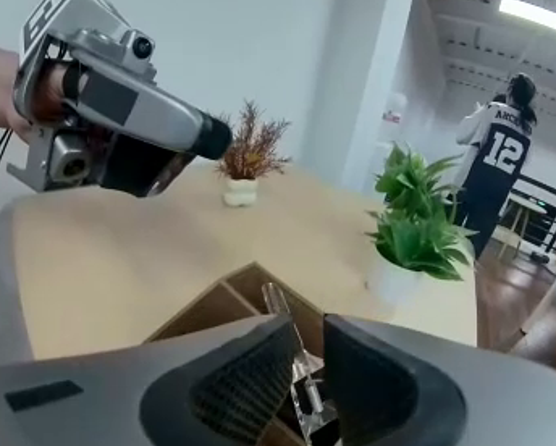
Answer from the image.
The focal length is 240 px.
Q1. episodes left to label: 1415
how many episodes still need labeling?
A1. 1415 episodes

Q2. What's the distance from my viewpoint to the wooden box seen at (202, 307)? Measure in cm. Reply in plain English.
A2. 26.9 cm or so.

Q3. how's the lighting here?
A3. Bright indoor lighting

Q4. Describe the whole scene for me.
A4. A gripper's two dark fingers are over a wooden box with dividers on a light tabletop, with some clear and shiny items between them. A leafy green plant and a reddish-brown plant in white pots stand on the table, and a hand holds a silver and black device at the upper left. In the background, a person in a dark jersey with the number 12 stands facing away.

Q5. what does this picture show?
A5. A gripper's view of a light table with a wooden box and two potted plants, with a handheld device at the upper left and a person standing in the background.

